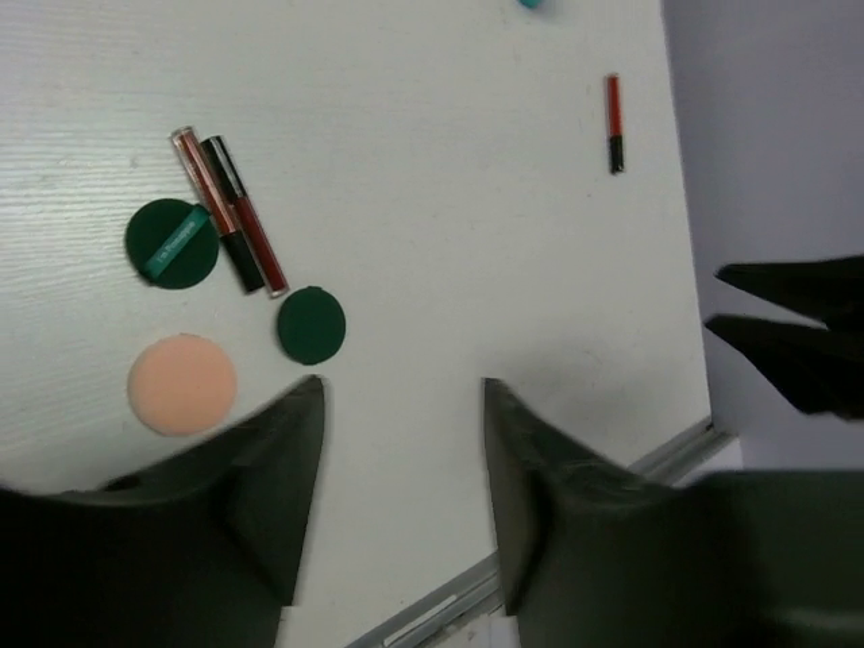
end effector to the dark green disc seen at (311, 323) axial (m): 0.151
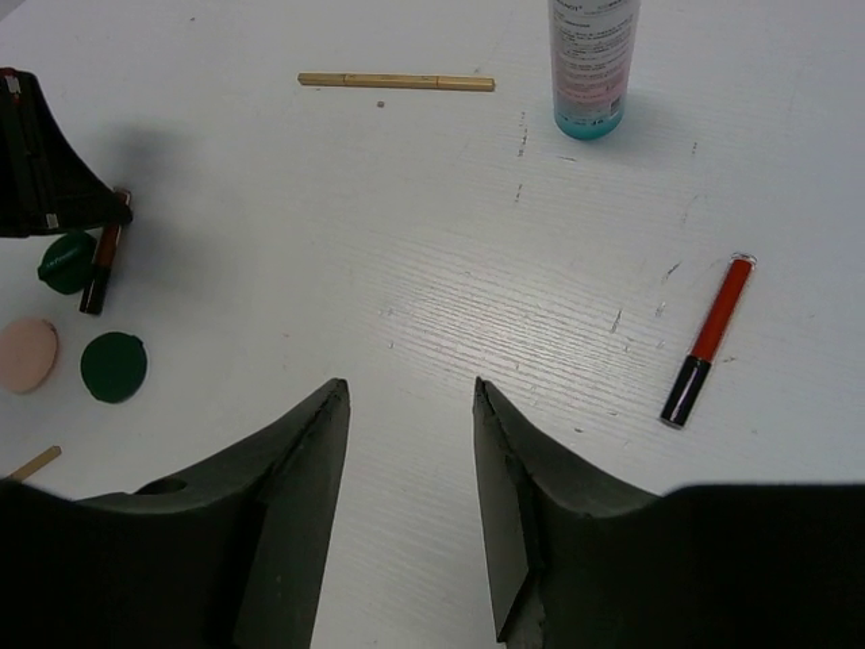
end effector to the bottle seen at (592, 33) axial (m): 0.192
